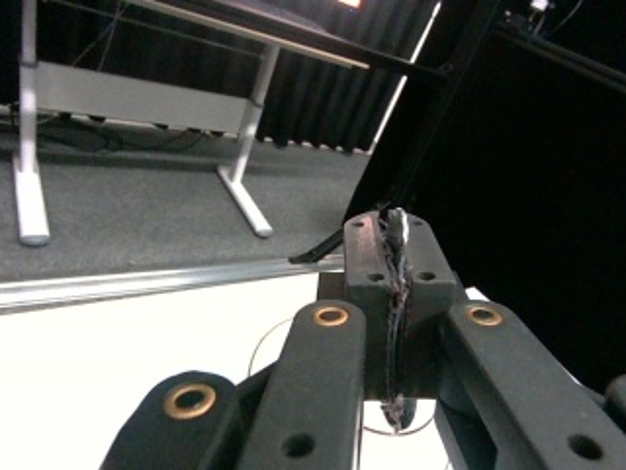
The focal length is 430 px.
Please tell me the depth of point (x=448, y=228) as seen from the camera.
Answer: 1.41 m
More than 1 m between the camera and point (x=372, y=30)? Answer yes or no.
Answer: yes
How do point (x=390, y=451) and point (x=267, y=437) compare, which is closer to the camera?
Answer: point (x=267, y=437)
